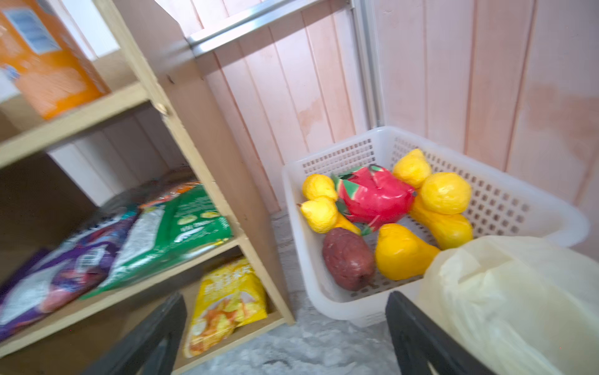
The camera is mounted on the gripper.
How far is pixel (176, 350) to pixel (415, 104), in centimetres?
About 45.0 centimetres.
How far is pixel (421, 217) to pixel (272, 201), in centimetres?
About 34.1 centimetres.
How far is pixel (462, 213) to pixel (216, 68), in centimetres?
About 48.8 centimetres.
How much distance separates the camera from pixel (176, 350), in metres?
About 0.084 metres.
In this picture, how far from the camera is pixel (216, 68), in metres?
About 0.425 metres.
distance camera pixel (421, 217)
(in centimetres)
About 31.9 centimetres.
